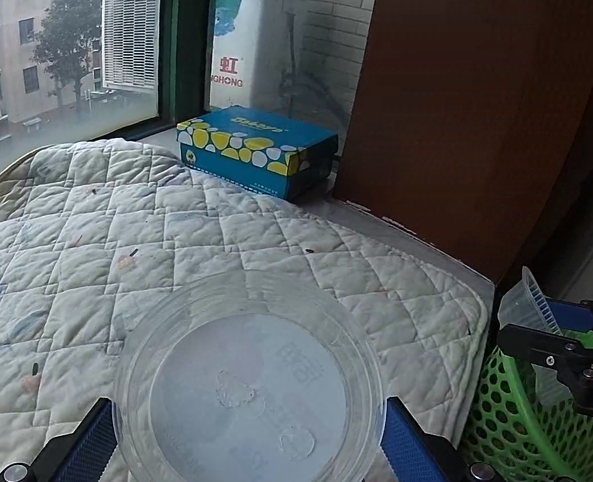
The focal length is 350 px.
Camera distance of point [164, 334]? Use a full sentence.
Point [164, 334] has a depth from the camera of 0.119 m.
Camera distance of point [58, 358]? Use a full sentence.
Point [58, 358] has a depth from the camera of 0.247 m.
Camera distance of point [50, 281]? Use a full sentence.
Point [50, 281] has a depth from the camera of 0.321 m.
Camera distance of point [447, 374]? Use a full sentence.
Point [447, 374] has a depth from the camera of 0.311 m.
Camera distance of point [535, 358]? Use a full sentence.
Point [535, 358] has a depth from the camera of 0.148 m.
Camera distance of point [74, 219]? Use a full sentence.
Point [74, 219] has a depth from the camera of 0.417 m.
